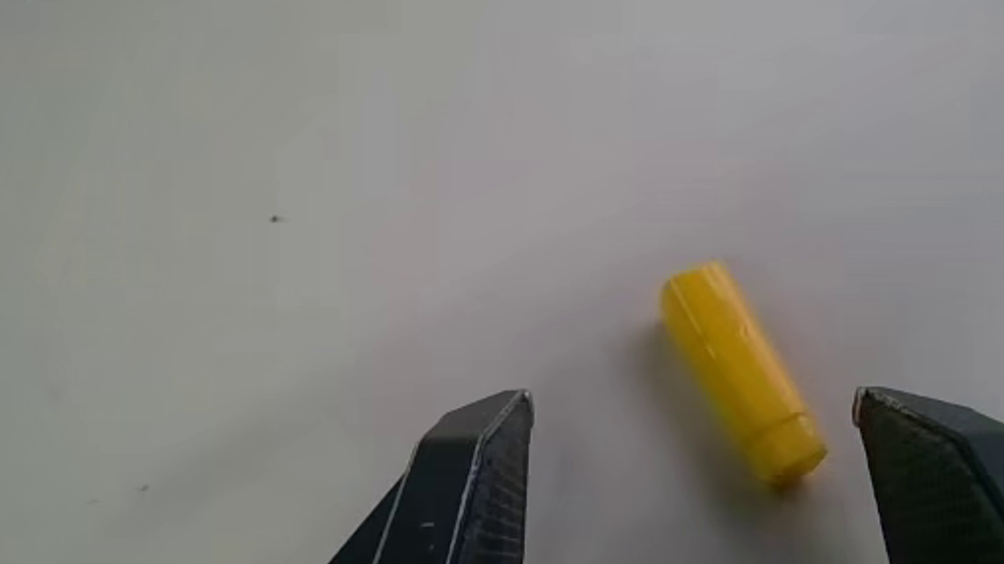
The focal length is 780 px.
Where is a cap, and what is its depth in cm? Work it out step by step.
Pixel: (742, 371)
Endpoints: (679, 273), (800, 479)
Span in pixels = √((800 − 679)² + (479 − 273)²) = 239 px
True span ≈ 3.6 cm
Depth = focal length × true span / span in pixels = 780 × 3.6 / 239 = 11.7 cm
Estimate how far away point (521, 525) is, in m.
0.096
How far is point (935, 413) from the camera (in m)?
0.084
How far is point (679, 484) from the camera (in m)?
0.113
